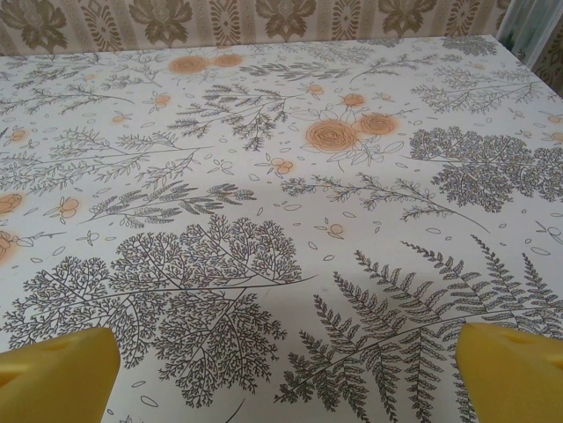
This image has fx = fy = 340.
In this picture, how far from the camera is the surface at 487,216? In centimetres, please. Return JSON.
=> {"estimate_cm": 21.6}
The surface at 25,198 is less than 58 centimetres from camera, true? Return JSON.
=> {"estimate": true}
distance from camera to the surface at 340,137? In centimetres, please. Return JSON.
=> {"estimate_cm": 27.2}
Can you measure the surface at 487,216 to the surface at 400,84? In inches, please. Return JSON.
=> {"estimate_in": 6.5}
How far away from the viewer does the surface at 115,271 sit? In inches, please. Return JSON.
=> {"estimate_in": 7.6}
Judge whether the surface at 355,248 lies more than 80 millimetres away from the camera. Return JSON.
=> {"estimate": true}
